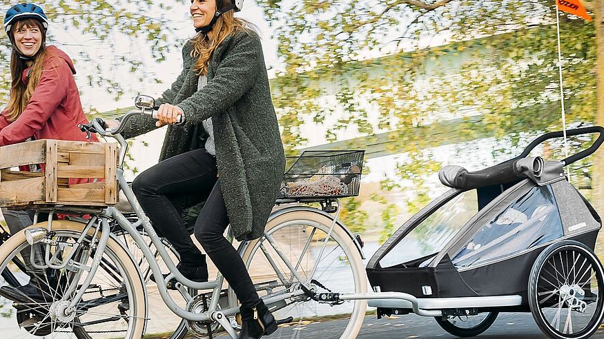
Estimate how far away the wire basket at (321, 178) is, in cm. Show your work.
Edge pixels: (284, 176), (361, 174)
True size ≈ 36.0 cm
Size in pixels = √((361 − 284)² + (176 − 174)²) = 77 px
Focal length ≈ 870 px
Depth = focal length × true size / size in pixels = 870 × 36.0 / 77 = 406.8 cm
